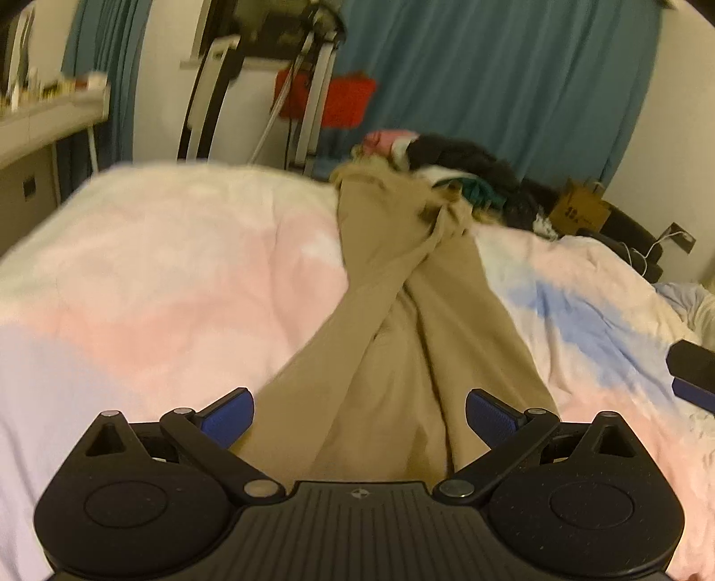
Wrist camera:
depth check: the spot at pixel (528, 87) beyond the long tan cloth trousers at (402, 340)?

yes

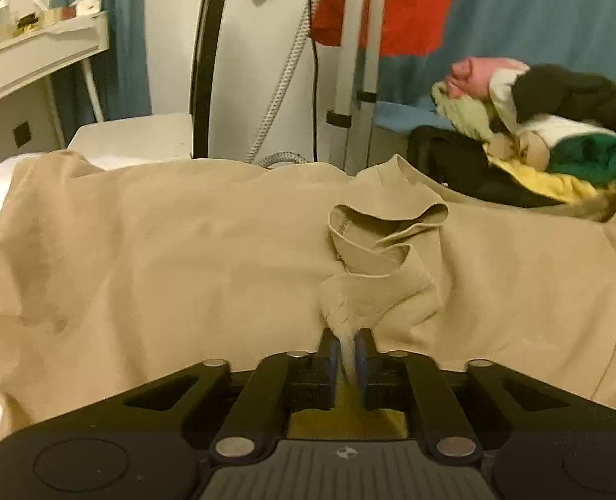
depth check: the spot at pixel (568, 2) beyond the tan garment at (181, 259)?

yes

